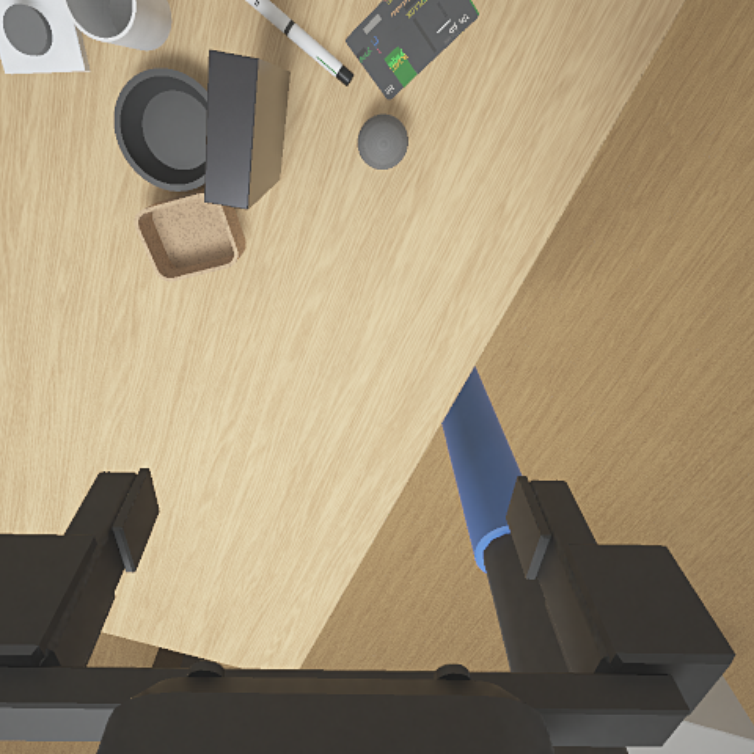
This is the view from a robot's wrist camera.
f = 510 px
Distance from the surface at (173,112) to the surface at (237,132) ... 16.0 cm
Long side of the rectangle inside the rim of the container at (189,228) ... 6.9 cm
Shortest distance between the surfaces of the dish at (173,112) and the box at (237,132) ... 1.5 cm
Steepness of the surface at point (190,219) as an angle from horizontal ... 0 degrees
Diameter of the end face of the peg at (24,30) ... 3.1 cm
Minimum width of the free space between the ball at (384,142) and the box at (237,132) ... 5.9 cm
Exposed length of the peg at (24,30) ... 0.8 cm
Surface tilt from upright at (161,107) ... 90 degrees
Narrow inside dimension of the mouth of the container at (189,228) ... 5.6 cm
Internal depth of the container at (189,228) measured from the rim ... 3.1 cm
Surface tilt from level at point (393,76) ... 0 degrees
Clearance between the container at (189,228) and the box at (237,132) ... 2.5 cm
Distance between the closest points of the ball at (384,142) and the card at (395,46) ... 1.5 cm
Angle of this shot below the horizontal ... 62 degrees
